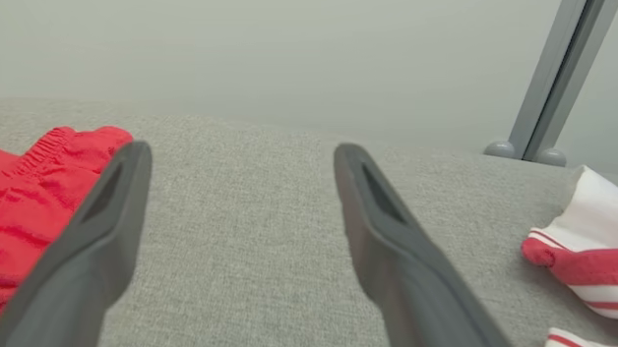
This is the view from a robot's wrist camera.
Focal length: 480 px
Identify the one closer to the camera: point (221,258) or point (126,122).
Point (221,258).
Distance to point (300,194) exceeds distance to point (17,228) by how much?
11.6 centimetres.
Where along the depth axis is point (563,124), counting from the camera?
70.0 centimetres.
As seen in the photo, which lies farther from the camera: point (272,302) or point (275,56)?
Point (275,56).
